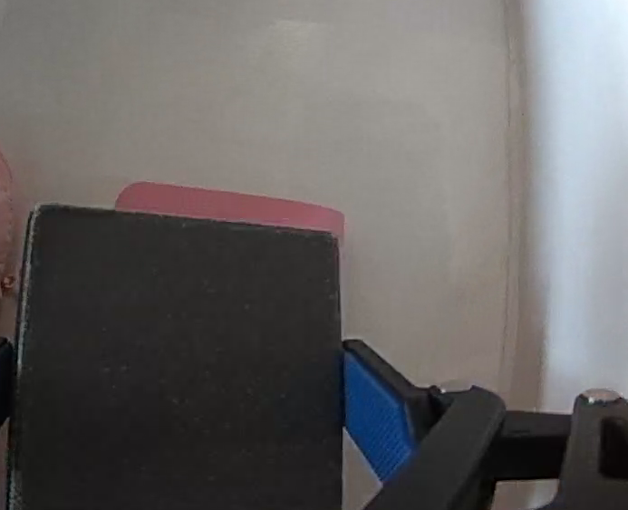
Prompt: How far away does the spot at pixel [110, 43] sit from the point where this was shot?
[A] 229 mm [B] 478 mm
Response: A

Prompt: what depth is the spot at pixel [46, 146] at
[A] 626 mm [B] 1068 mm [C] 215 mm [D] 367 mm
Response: C

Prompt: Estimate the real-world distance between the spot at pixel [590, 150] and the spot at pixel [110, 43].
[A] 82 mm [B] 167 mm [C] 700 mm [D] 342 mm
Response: B

